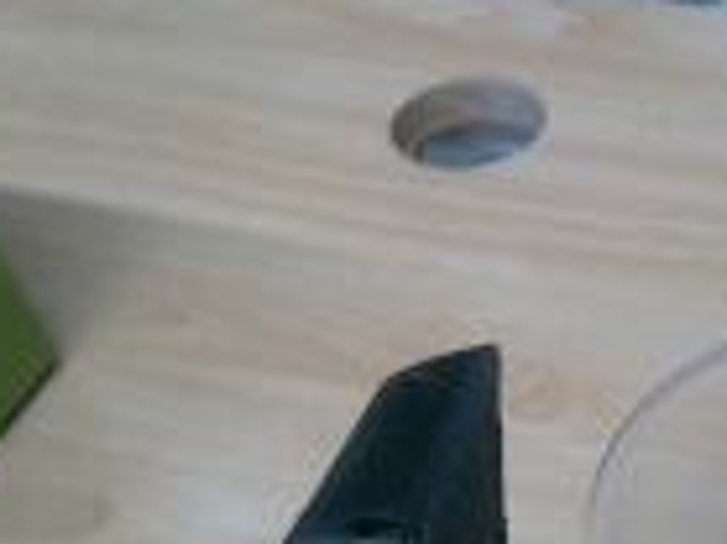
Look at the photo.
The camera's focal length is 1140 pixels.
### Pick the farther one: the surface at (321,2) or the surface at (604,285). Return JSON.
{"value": "surface at (321,2)"}

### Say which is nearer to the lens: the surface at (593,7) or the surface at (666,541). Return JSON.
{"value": "surface at (666,541)"}

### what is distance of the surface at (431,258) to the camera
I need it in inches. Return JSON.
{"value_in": 12.9}

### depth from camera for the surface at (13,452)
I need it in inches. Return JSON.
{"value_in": 12.0}

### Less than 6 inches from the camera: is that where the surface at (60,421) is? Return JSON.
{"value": false}

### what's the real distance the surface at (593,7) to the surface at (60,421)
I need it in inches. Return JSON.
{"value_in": 9.1}

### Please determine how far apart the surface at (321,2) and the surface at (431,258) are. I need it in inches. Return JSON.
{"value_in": 6.2}

